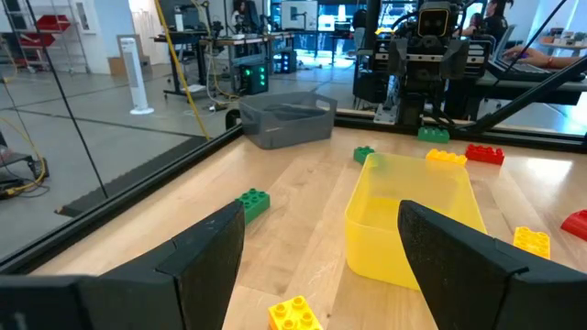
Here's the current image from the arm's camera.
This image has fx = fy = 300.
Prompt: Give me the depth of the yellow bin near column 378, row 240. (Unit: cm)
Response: 26.4 cm

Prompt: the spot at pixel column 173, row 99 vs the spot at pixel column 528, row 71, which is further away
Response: The spot at pixel column 173, row 99

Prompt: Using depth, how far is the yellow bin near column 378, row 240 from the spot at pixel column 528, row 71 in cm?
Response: 107.6 cm

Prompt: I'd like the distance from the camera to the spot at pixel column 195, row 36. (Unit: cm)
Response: 374.7 cm

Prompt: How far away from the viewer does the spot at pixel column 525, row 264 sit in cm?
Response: 6.1 cm

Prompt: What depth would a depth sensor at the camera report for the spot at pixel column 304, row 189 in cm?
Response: 45.8 cm

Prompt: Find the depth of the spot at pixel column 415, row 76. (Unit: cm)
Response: 54.4 cm

